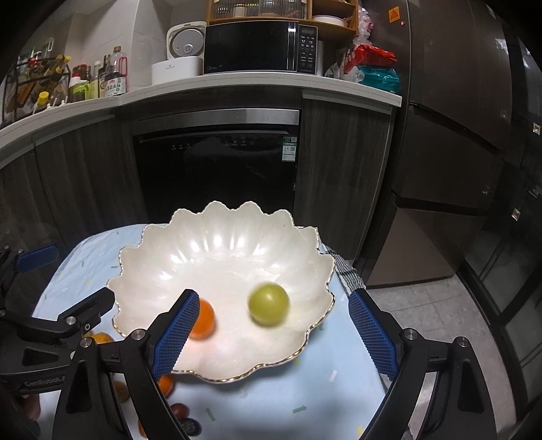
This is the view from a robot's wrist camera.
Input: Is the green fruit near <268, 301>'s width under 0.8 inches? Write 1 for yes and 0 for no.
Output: 0
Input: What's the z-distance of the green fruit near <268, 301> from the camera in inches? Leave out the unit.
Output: 8.4
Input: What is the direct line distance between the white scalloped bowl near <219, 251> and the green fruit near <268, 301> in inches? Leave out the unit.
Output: 6.1
